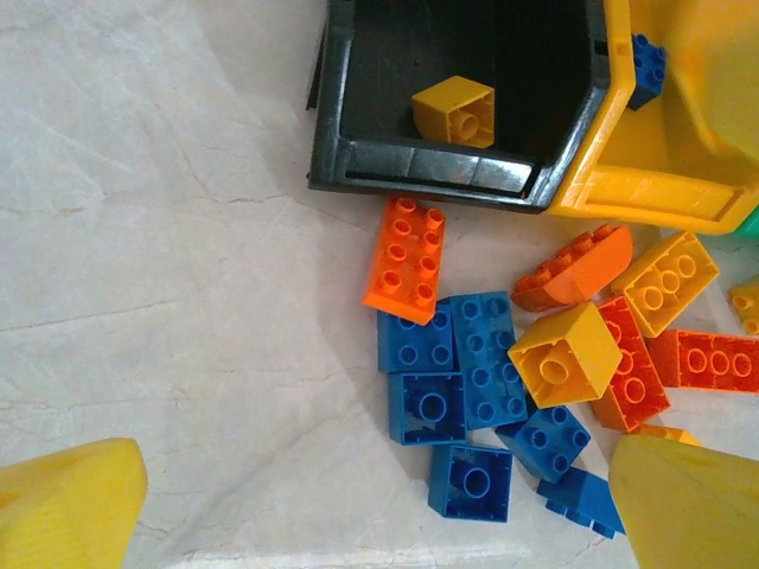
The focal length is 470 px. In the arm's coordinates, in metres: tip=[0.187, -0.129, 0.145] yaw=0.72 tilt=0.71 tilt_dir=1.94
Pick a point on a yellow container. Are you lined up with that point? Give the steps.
Yellow container: at (665, 178)
Spot straight below the gripper: (293, 418)
Offset right in the image: about 0.179 m
Offset up in the image: about 0.117 m
Image right, in the arm's axes = (cos(yaw), sin(yaw)) = (cos(0.72), sin(0.72)) = (0.752, 0.659)
Image up, in the arm's axes = (-sin(yaw), cos(yaw)) = (-0.659, 0.752)
Move = offset right * image right + offset up * image up = 0.179 * (0.752, 0.659) + 0.117 * (-0.659, 0.752) = (0.058, 0.206) m
Target = tip + move = (0.187, -0.129) + (0.058, 0.206) = (0.245, 0.077) m
Length of the move = sqrt(0.058^2 + 0.206^2) = 0.214 m
Lined up (within 0.02 m)? 0.214 >= 0.02, so no
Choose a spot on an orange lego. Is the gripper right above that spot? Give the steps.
Orange lego: at (406, 260)
Spot straight below the gripper: (293, 418)
Offset right in the image: about 0.047 m
Offset up in the image: about 0.072 m
Image right, in the arm's axes = (cos(yaw), sin(yaw)) = (cos(0.72), sin(0.72)) = (0.752, 0.659)
Image up, in the arm's axes = (-sin(yaw), cos(yaw)) = (-0.659, 0.752)
Move = offset right * image right + offset up * image up = 0.047 * (0.752, 0.659) + 0.072 * (-0.659, 0.752) = (-0.012, 0.085) m
Target = tip + move = (0.187, -0.129) + (-0.012, 0.085) = (0.175, -0.044) m
Length of the move = sqrt((-0.012)^2 + 0.085^2) = 0.086 m
Lined up (within 0.02 m)? 0.086 >= 0.02, so no
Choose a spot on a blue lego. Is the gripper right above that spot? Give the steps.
Blue lego: at (646, 65)
Spot straight below the gripper: (293, 418)
Offset right in the image: about 0.202 m
Offset up in the image: about 0.202 m
Image right, in the arm's axes = (cos(yaw), sin(yaw)) = (cos(0.72), sin(0.72)) = (0.752, 0.659)
Image up, in the arm's axes = (-sin(yaw), cos(yaw)) = (-0.659, 0.752)
Move = offset right * image right + offset up * image up = 0.202 * (0.752, 0.659) + 0.202 * (-0.659, 0.752) = (0.019, 0.285) m
Target = tip + move = (0.187, -0.129) + (0.019, 0.285) = (0.206, 0.156) m
Length of the move = sqrt(0.019^2 + 0.285^2) = 0.286 m
Lined up (within 0.02 m)? 0.286 >= 0.02, so no
